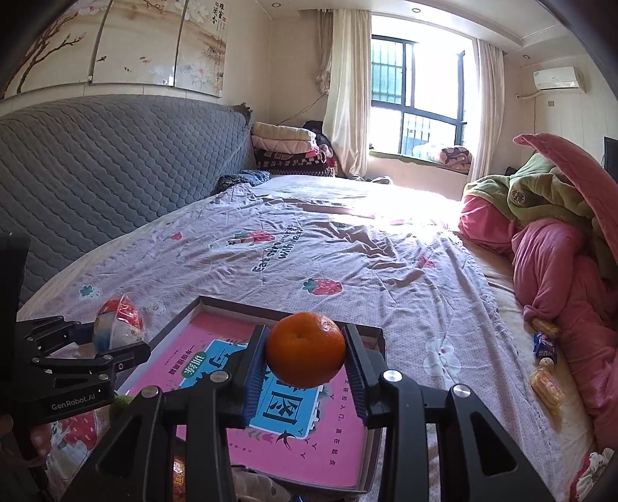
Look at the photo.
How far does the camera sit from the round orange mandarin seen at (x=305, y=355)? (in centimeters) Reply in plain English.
From where the picture was taken, the round orange mandarin seen at (x=305, y=355) is about 9.3 centimeters away.
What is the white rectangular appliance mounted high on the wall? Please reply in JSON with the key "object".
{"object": "air conditioner"}
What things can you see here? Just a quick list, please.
Bed, patterned sheet, padded headboard, orange fruit, black grippers, shallow box, folded bedding, pink and green blankets, packaged snacks, window, curtains, wall art, air conditioner
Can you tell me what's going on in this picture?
A black gripper holds an orange citrus fruit above a shallow pink-bottomed box on a bed in a bright bedroom, with another black gripper holding a packaged item at the left.
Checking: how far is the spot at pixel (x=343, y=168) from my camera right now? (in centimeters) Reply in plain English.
The spot at pixel (x=343, y=168) has a depth from the camera of 235.1 centimeters.
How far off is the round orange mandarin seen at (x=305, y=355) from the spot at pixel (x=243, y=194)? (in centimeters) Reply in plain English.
The round orange mandarin seen at (x=305, y=355) lies at a distance from the spot at pixel (x=243, y=194) of about 102.6 centimeters.
